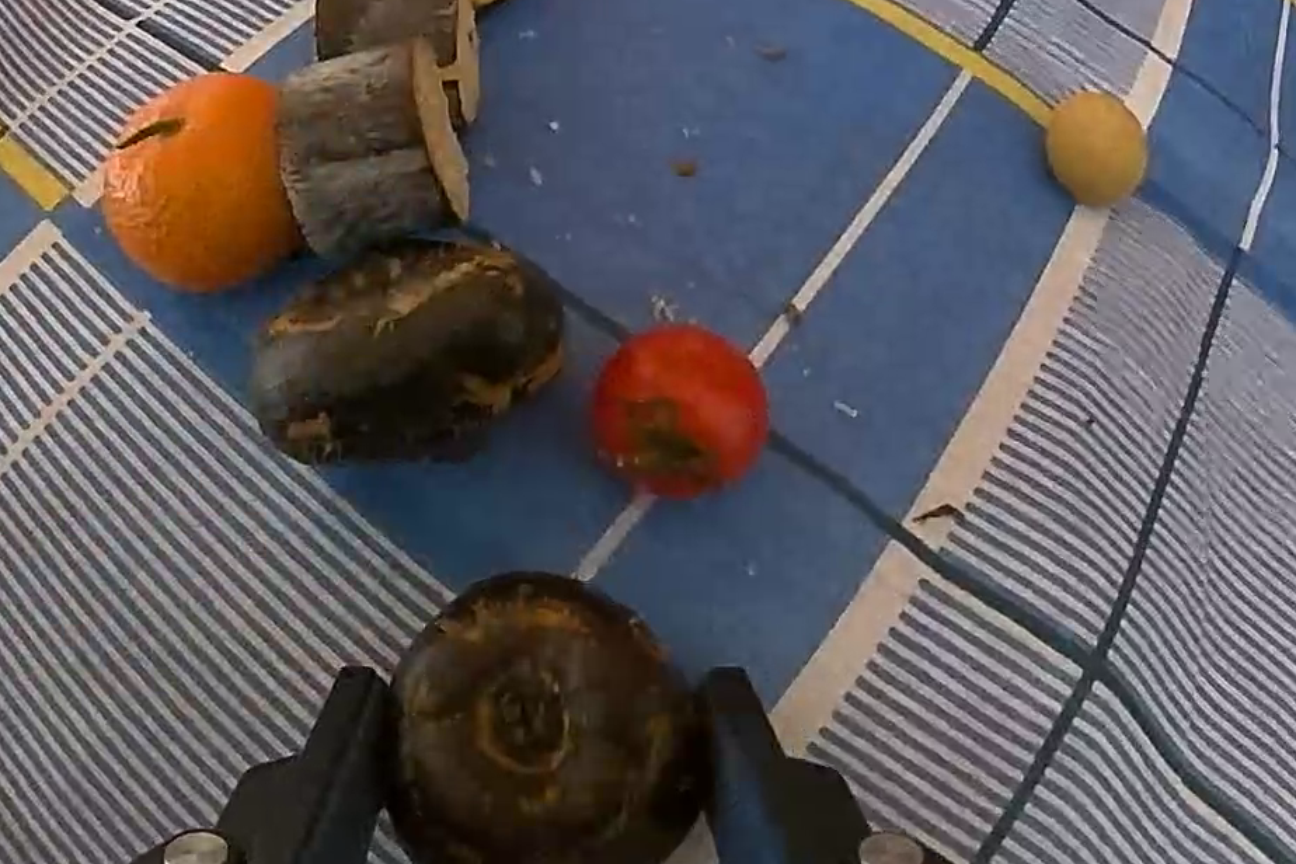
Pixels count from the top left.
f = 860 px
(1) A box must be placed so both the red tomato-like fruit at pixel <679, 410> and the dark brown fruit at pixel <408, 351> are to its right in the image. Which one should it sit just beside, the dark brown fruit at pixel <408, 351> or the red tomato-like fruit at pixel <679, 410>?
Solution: the dark brown fruit
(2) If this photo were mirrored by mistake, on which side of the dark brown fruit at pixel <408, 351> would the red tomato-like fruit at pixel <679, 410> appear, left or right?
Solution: left
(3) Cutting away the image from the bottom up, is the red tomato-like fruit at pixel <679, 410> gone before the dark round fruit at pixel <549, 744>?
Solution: no
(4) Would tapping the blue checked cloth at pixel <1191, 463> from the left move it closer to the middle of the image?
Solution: no
